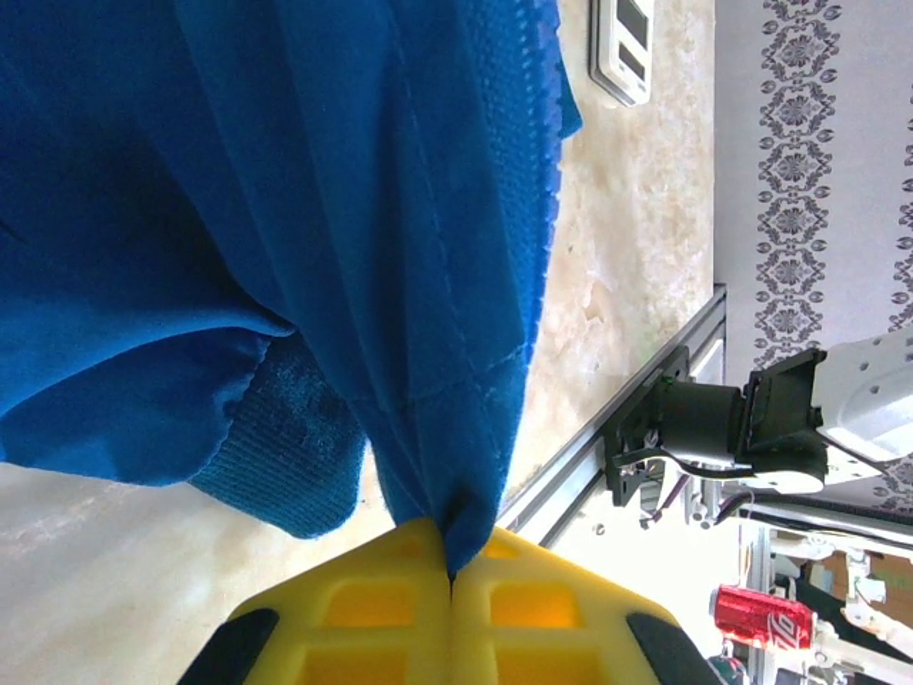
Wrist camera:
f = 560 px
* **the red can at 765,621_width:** 2.5 in
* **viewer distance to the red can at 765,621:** 27.5 in
